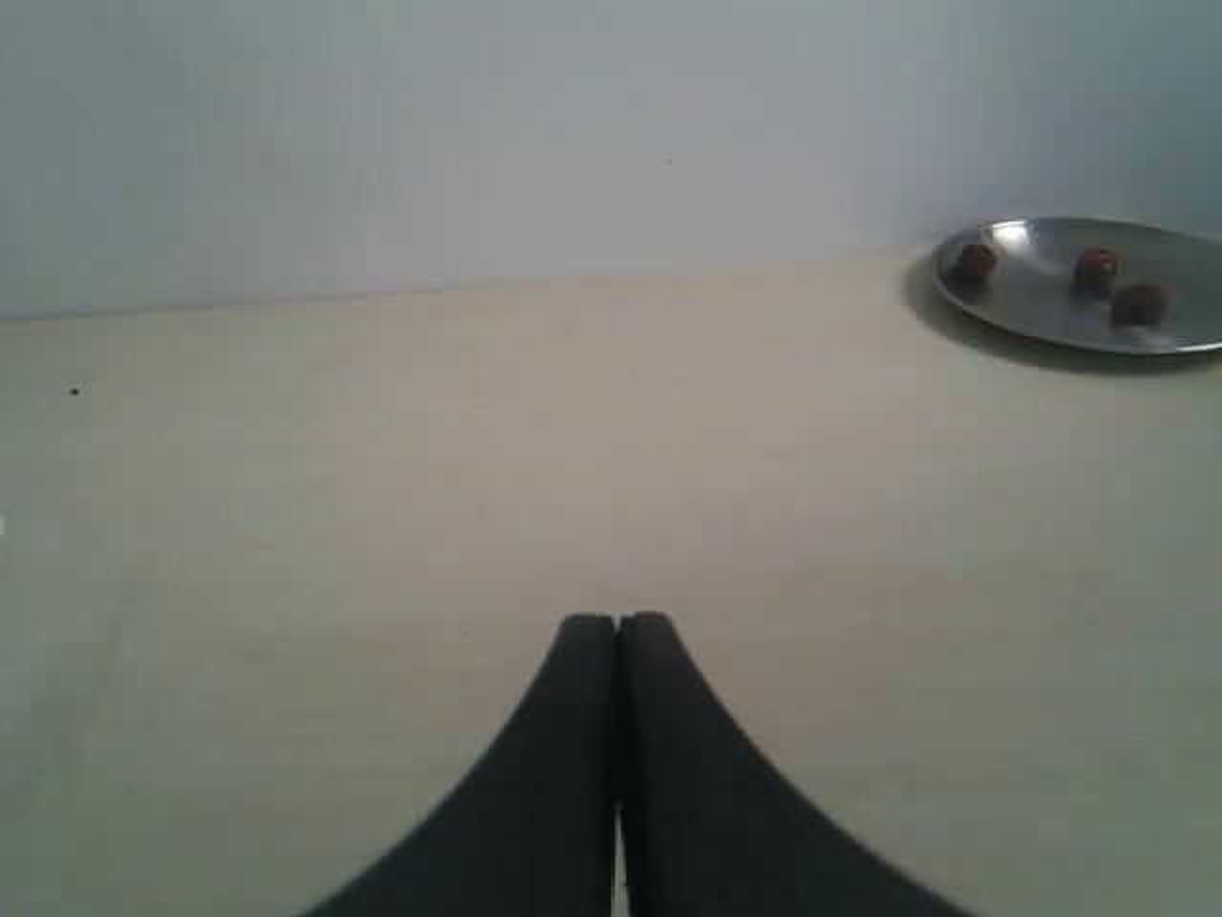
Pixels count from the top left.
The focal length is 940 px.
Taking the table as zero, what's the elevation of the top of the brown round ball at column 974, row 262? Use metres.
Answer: 0.017 m
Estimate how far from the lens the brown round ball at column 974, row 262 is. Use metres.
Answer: 0.633 m
